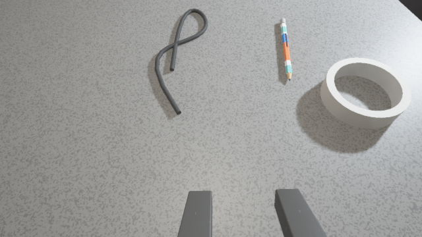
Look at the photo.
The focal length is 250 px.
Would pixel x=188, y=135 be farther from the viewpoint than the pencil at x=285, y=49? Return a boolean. False
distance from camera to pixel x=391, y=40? 374 millimetres
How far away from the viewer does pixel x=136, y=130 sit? 308 millimetres
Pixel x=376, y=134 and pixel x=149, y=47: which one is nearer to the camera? Pixel x=376, y=134
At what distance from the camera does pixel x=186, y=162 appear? 281 millimetres
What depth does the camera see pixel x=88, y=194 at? 266 millimetres
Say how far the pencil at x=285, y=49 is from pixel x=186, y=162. 219 millimetres
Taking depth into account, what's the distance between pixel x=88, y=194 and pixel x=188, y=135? 125 millimetres
